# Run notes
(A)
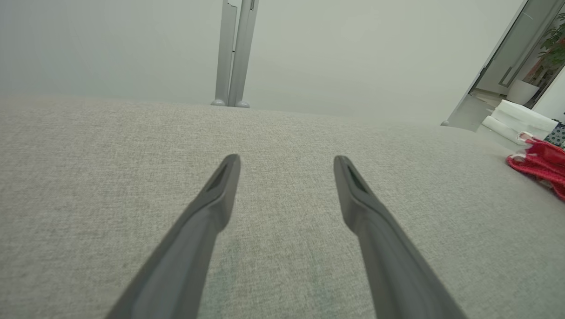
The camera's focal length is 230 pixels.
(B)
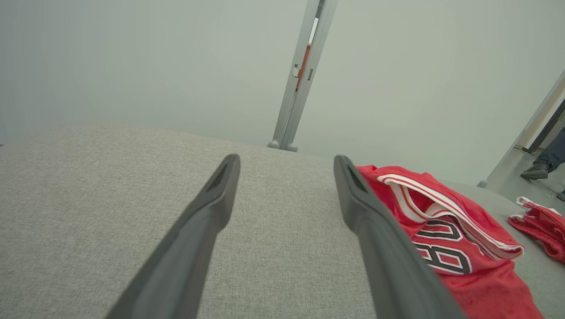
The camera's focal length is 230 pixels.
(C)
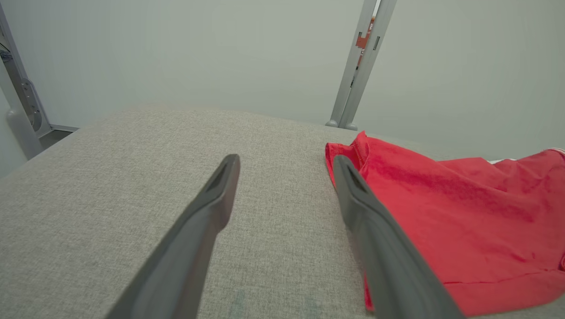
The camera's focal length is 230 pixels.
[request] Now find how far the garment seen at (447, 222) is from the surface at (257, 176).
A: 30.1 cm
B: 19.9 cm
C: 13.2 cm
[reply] B
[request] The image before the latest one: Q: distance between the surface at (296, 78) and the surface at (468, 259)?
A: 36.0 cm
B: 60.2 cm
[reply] B
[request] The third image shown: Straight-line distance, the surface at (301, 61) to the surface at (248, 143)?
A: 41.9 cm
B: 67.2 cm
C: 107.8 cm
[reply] A
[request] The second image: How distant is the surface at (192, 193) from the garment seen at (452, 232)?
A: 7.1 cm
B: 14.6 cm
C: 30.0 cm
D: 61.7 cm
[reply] C
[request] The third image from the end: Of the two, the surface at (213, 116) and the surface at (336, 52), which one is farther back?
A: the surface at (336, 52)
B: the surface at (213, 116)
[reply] A
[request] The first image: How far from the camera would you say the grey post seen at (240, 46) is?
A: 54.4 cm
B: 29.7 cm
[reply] A
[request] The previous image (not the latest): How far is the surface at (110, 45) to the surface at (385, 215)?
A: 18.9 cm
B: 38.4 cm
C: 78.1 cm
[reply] C
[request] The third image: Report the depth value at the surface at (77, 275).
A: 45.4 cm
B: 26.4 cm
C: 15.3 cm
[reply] C
